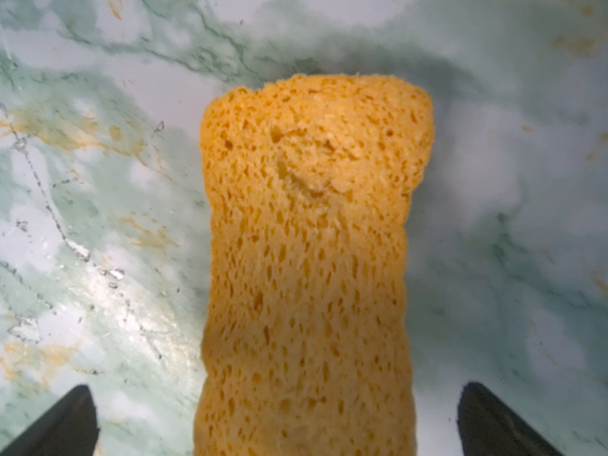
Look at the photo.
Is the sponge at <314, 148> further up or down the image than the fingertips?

up

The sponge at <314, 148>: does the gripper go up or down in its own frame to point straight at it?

up

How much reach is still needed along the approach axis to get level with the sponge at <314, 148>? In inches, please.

approximately 1.3 inches

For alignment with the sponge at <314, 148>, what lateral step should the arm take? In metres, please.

right 0.013 metres

